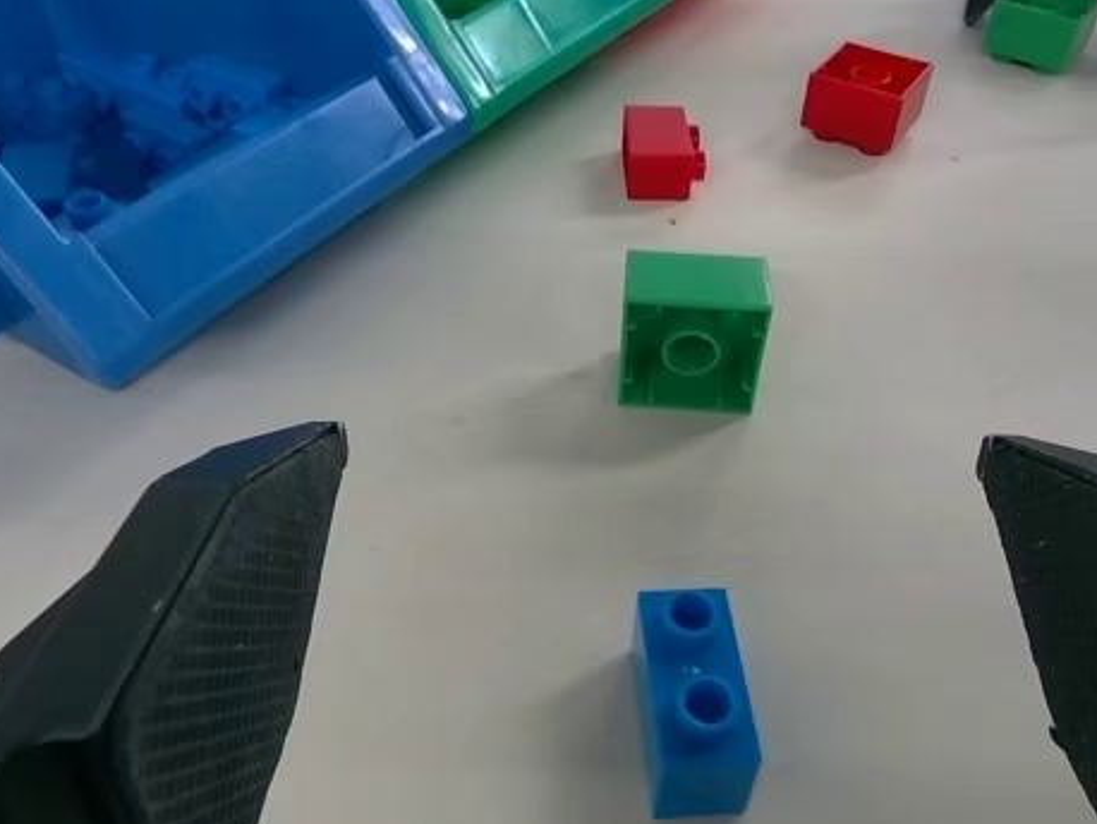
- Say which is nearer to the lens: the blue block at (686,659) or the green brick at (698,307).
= blue block
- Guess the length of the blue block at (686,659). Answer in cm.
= 3.5
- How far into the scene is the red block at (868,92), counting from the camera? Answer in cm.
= 29.4
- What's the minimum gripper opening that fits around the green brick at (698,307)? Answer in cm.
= 3.2
